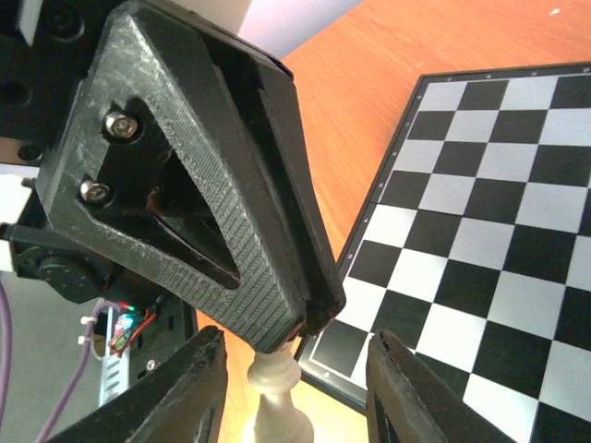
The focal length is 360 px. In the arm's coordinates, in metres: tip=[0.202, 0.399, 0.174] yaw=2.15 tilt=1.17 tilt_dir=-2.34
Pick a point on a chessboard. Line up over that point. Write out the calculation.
Chessboard: pixel (464, 258)
Going straight down, the gripper lands at: (300, 342)
Error right in the picture ≈ 0.044 m
Error up in the picture ≈ 0.085 m
Picture right, in the arm's axes = (cos(yaw), sin(yaw)) = (cos(2.15), sin(2.15)) = (-0.547, 0.837)
Picture up, in the arm's axes = (-sin(yaw), cos(yaw)) = (-0.837, -0.547)
Move = error right × picture right + error up × picture up = 0.044 × (-0.547, 0.837) + 0.085 × (-0.837, -0.547) = (-0.095, -0.010) m
Goal = tip + move = (0.202, 0.399) + (-0.095, -0.010) = (0.107, 0.389) m
Length of the move = √((-0.095)² + (-0.010)²) = 0.096 m
Lined up already (within 0.02 m)? 0.096 ≥ 0.02, so no
